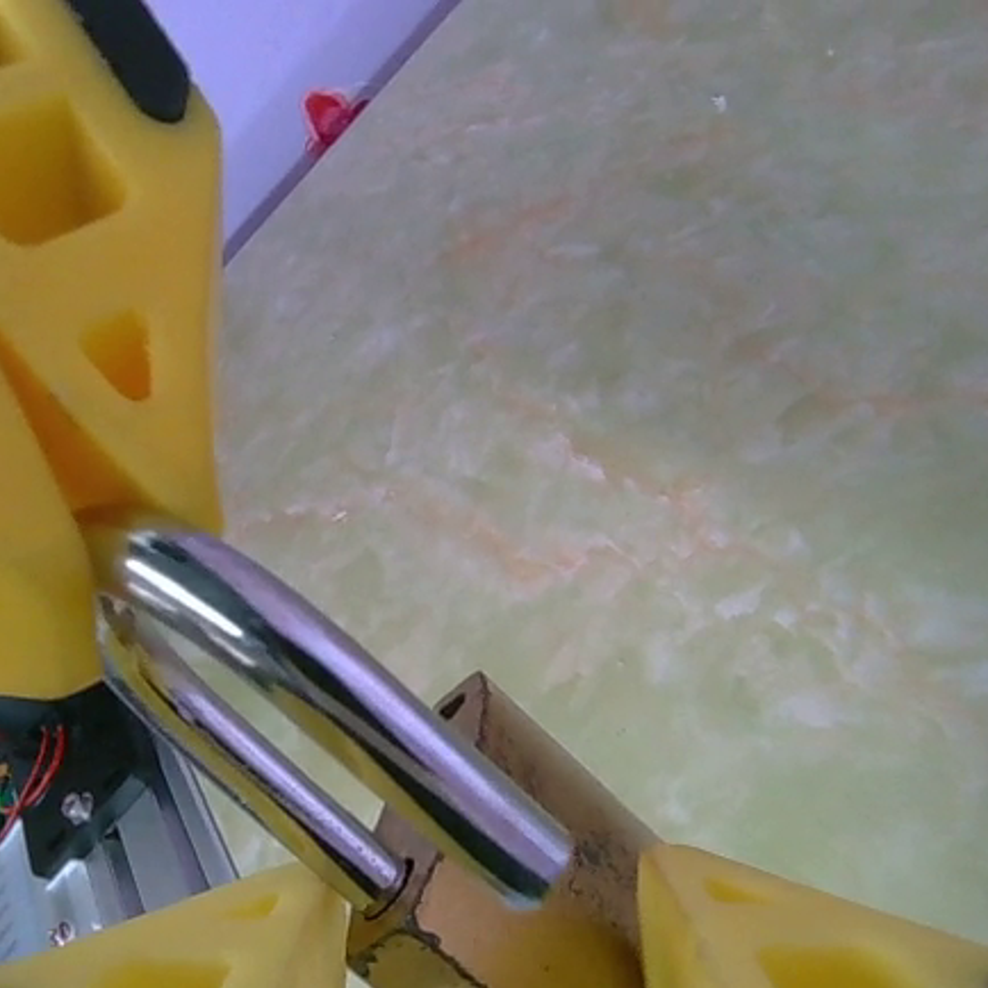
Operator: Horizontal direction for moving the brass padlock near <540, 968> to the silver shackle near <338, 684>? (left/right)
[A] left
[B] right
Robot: A
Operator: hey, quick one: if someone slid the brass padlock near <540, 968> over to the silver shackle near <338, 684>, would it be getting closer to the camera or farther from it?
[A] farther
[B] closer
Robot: B
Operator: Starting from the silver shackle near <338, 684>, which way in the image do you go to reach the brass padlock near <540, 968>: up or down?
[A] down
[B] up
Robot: A
